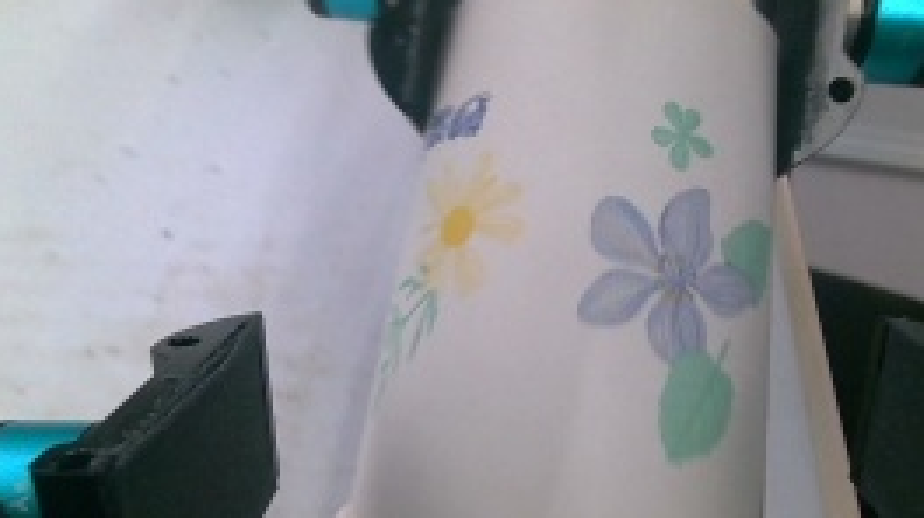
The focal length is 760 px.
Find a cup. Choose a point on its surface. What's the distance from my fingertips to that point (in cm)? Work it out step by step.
Where the fingertips would meet: at (562, 400), depth ≈ 11.4 cm
Cup: at (579, 281), depth ≈ 9.3 cm
Forward = object depth - fingertip depth = 9.3 - 11.4 = -2.1 cm
Right of the fingertips ≈ 0.0 cm
Down from the fingertips ≈ -1.6 cm
Total distance = sqrt(forward^2 + right^2 + down^2) = sqrt((-2.1)^2 + 0.0^2 + (-1.6)^2) = 2.6 cm
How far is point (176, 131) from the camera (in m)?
0.273
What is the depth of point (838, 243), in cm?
93.1
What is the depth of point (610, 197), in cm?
9.6
